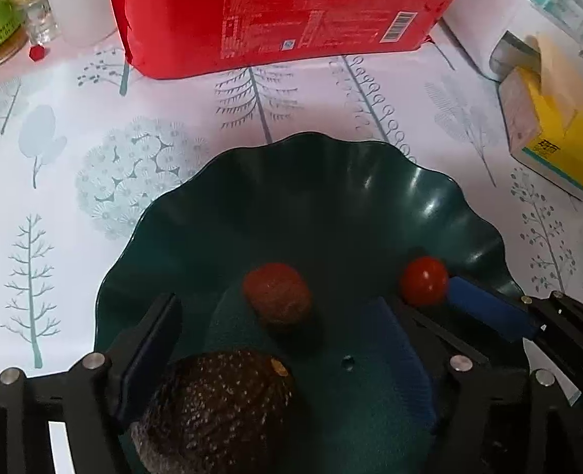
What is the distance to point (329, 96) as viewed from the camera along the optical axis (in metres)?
0.220

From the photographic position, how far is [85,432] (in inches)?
1.89

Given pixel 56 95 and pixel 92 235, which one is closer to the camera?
pixel 92 235

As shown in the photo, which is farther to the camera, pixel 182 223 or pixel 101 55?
pixel 101 55

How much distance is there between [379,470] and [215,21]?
280mm

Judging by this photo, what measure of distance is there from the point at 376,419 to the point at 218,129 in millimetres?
199

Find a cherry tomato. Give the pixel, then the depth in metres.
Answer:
(423,280), 0.154 metres

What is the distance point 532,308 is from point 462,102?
20.9cm

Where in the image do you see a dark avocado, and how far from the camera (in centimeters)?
[219,419], 9.0 centimeters

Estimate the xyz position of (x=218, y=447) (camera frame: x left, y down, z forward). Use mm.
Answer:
(22, 69, 85)

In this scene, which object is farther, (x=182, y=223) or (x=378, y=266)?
(x=378, y=266)

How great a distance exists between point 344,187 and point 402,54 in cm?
18.5

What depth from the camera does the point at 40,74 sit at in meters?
0.190

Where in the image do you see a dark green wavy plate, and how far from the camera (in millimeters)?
[328, 186], 177 millimeters

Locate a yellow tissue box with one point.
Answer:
[555, 135]

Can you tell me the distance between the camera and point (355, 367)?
0.504 feet

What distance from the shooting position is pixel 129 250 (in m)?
0.136

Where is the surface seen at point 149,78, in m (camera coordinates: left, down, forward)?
(0.107, -0.120, 0.202)

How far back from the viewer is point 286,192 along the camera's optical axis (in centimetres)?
17.2

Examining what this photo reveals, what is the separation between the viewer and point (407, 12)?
0.648 feet

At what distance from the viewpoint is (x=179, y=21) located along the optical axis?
0.488 feet

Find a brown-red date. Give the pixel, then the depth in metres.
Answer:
(279, 297), 0.133 metres
